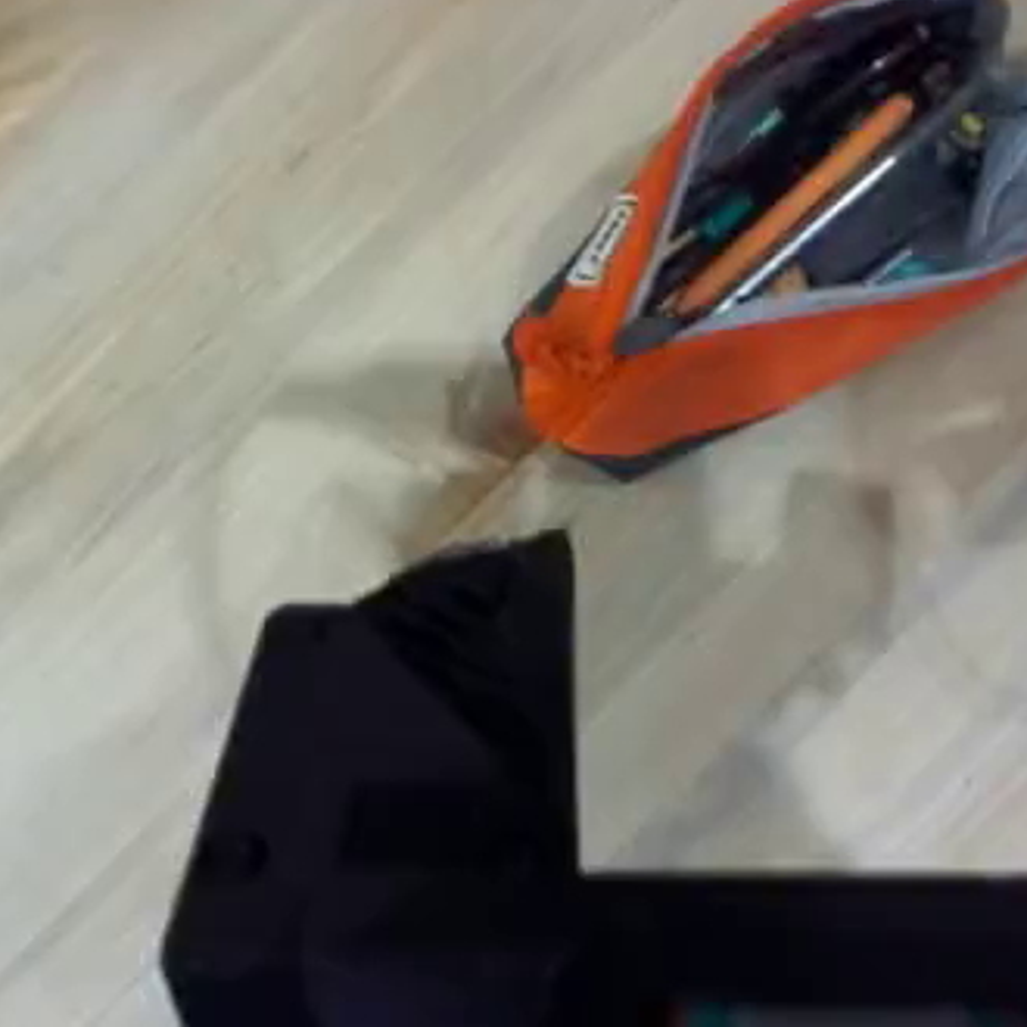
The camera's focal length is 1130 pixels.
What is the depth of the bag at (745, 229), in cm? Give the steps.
Actual size ≈ 22.3 cm
Edges: (512, 357), (1025, 77)
Apparent size = sqrt((1025 - 512)^2 + (357 - 77)^2) = 584 px
Distance from the camera = focal length * actual size / apparent size = 1130 * 22.3 / 584 = 43.1 cm
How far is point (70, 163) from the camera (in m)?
0.435
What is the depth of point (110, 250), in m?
0.436
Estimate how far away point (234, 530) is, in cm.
43.7
